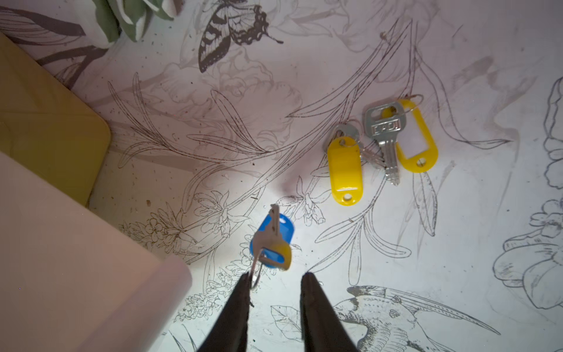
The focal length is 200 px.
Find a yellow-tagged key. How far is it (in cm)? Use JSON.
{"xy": [344, 163], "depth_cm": 14.2}
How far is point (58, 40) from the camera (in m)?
0.18
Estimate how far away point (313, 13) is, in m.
0.13
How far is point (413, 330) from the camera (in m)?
0.16
